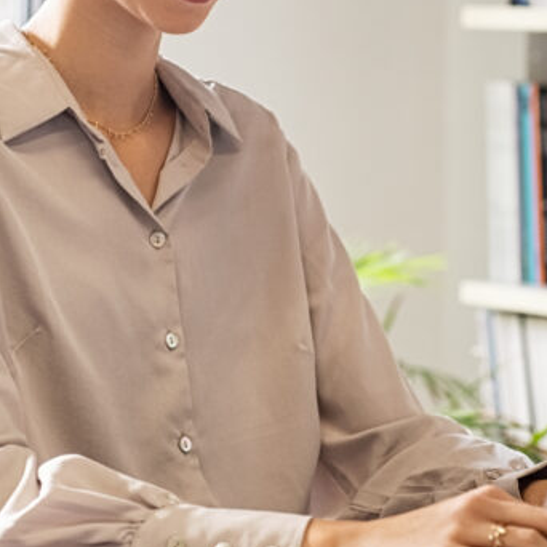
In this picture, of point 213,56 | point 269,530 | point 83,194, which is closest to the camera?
point 269,530

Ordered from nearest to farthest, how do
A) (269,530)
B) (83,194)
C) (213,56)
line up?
1. (269,530)
2. (83,194)
3. (213,56)

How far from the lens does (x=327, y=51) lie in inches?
114

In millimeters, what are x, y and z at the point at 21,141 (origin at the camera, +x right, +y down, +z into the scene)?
(-210, -110, 1506)

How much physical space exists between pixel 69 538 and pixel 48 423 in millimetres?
321

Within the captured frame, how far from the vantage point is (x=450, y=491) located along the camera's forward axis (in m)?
1.49

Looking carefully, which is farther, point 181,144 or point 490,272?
point 490,272

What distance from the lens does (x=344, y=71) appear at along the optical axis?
9.61ft

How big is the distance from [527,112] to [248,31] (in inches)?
17.5

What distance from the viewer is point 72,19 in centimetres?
160

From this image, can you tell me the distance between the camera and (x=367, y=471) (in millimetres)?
1619

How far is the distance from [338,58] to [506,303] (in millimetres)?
502

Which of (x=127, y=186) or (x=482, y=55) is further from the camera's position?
(x=482, y=55)

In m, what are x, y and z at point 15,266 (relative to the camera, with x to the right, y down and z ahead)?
(-0.21, -0.01, 1.47)

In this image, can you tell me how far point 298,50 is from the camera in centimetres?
285

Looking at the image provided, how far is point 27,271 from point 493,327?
1.45 metres

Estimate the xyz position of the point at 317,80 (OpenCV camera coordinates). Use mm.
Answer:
(71, -310, 2890)

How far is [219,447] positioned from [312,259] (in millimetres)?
212

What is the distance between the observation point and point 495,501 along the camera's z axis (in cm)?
116

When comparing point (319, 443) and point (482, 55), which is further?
point (482, 55)

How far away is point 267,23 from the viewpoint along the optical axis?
2.80 m

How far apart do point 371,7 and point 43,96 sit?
1.51 metres

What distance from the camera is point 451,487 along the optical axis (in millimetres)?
1488
